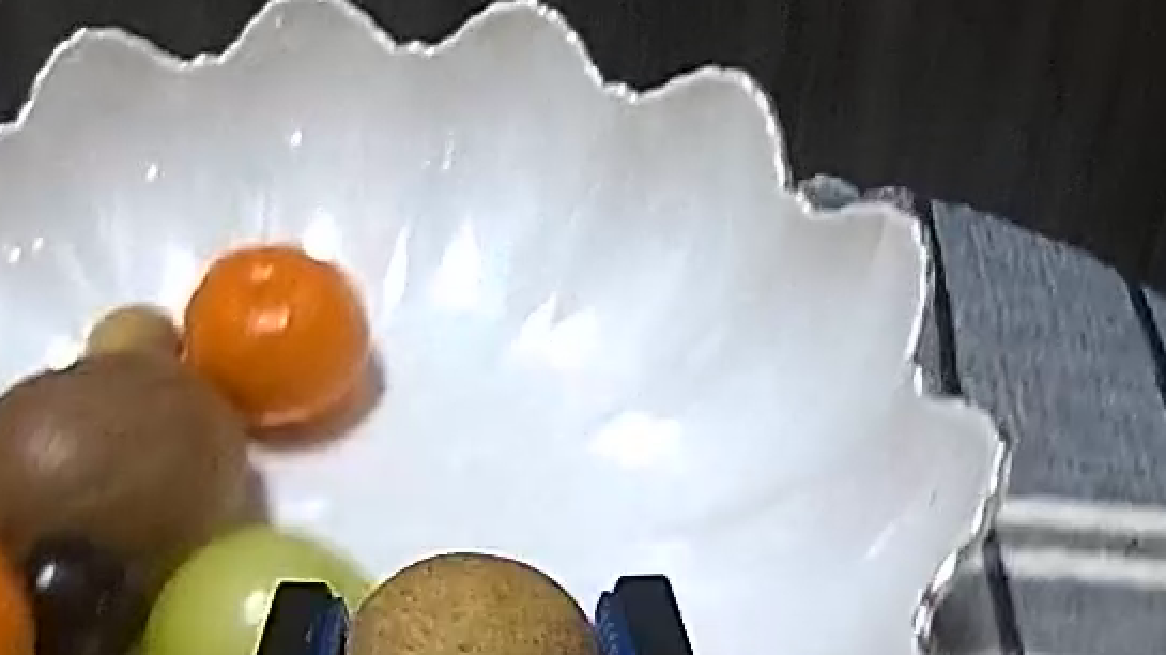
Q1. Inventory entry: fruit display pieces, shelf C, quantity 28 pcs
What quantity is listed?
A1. 28 pcs

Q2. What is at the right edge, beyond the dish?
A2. It is a grey striped cloth.

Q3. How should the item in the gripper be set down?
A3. Lower it gently into an open area of the bowl before opening the jaws, so it doesn't drop or bruise.

Q4. How far back from the lens is the white scalloped bowl at pixel (621,298)?
A4. 33.4 centimeters.

Q5. How wide is the small orange at pixel (279,332) where the fingers would close on it?
A5. 4.6 centimeters.

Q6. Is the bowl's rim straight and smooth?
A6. No, the bowl's rim is wavy and scalloped.

Q7. Which is nearer to the camera, would you say: the kiwi at pixel (105,459) or the small orange at pixel (279,332)?
A7. The kiwi.

